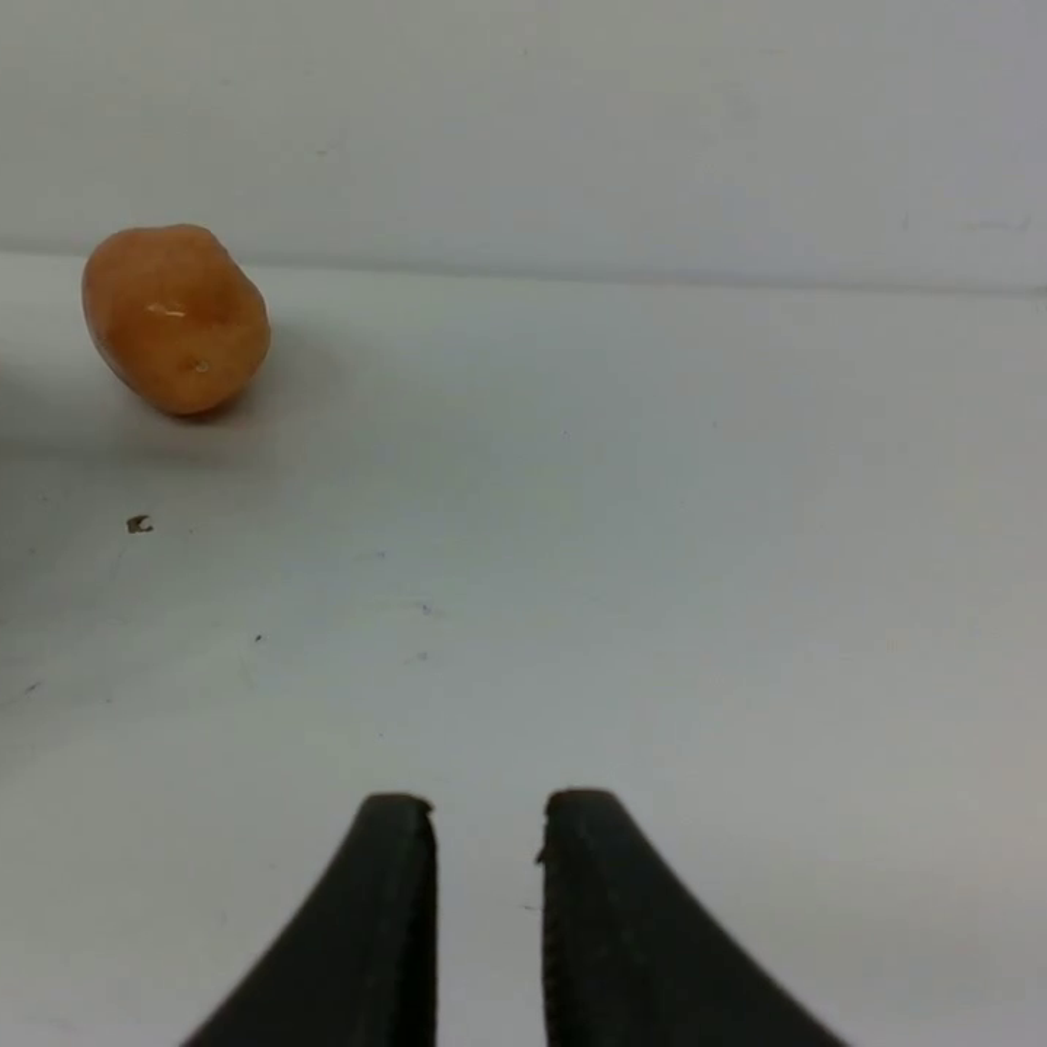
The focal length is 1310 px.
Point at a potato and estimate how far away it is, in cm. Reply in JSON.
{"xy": [178, 322], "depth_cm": 39.9}
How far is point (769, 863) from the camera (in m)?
0.296
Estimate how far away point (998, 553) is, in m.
0.386
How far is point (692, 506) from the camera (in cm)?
40.2
